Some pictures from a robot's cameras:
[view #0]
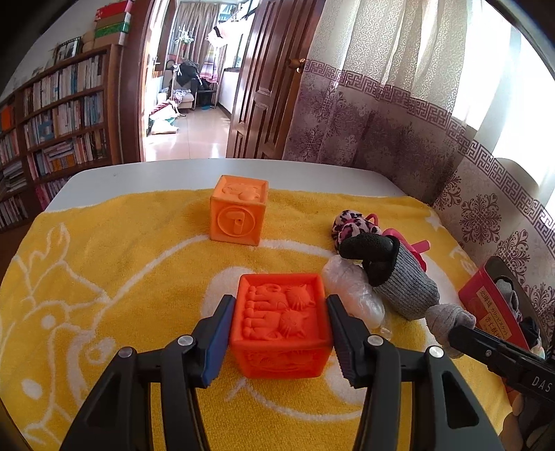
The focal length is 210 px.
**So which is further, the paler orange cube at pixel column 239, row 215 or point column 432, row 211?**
Point column 432, row 211, by depth.

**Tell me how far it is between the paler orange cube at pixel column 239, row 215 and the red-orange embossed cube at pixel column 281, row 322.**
Approximately 0.125 meters.

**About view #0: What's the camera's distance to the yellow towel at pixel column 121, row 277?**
Somewhere near 0.154 meters.

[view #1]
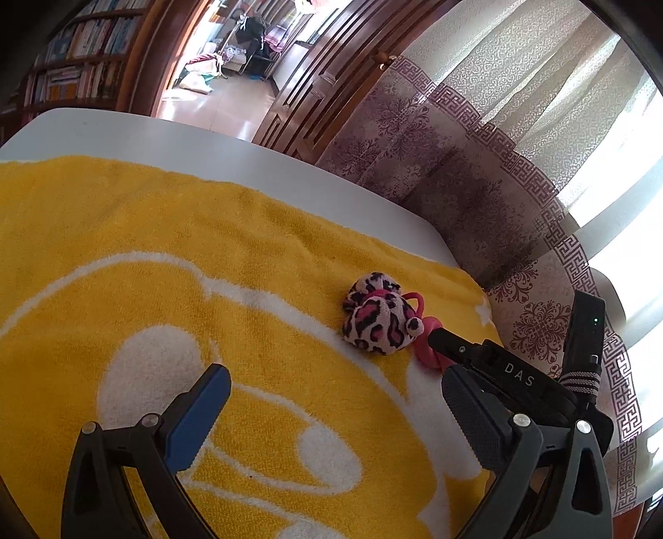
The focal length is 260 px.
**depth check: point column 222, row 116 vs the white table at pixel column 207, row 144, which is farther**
Looks like point column 222, row 116.

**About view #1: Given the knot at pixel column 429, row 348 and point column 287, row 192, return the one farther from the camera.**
Point column 287, row 192 sits farther back.

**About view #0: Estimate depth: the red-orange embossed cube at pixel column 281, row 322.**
0.103 meters.

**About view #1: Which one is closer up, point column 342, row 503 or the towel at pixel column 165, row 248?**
The nearer one is point column 342, row 503.

